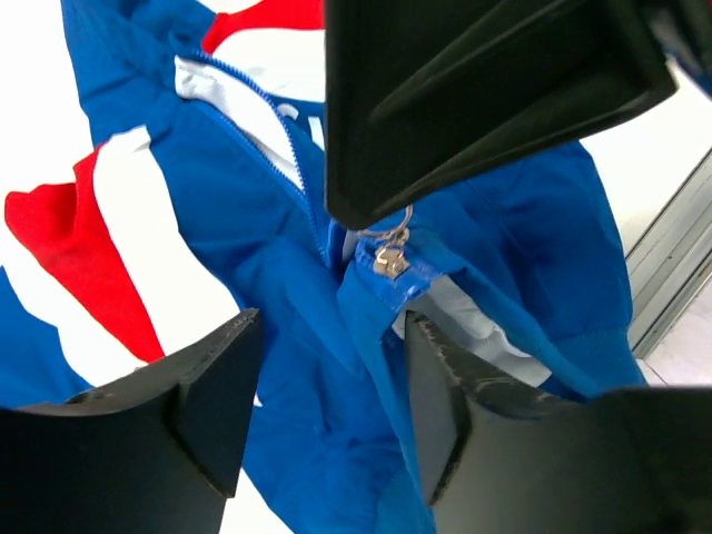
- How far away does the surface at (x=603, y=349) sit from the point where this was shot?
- about 9.3 inches
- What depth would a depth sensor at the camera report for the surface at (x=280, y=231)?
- about 13.2 inches
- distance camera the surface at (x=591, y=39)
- about 3.0 inches
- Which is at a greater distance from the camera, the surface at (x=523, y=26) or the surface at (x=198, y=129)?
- the surface at (x=198, y=129)
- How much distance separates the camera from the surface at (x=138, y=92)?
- about 14.3 inches
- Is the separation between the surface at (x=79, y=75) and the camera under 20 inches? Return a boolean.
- true
